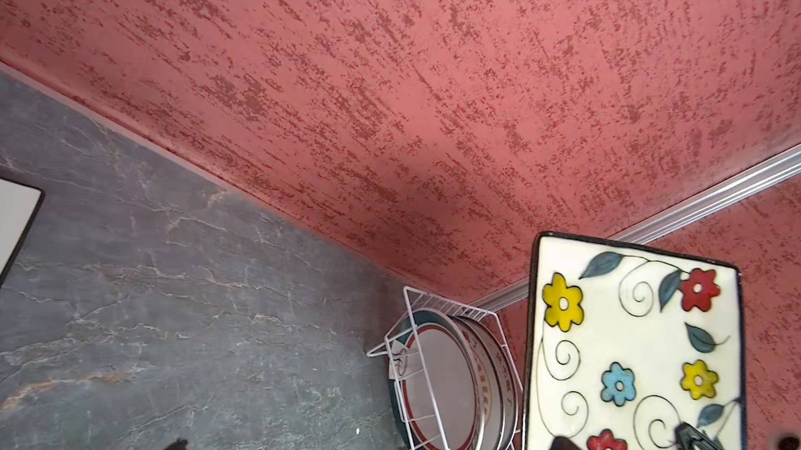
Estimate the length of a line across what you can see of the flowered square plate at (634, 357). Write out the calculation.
Real size ≈ 20.4 cm
Edge pixels: (528, 364), (744, 375)
Apparent size = √((744 - 528)² + (375 - 364)²) = 216 px
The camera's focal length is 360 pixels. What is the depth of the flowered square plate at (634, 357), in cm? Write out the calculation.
Depth = focal length · real size / apparent size = 360 · 20.4 / 216 = 34.0 cm
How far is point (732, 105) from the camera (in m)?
0.525
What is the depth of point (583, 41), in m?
0.414
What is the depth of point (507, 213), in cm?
66.0
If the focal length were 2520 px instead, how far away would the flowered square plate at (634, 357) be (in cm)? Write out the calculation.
Depth = focal length · real size / apparent size = 2520 · 20.4 / 216 = 238.0 cm
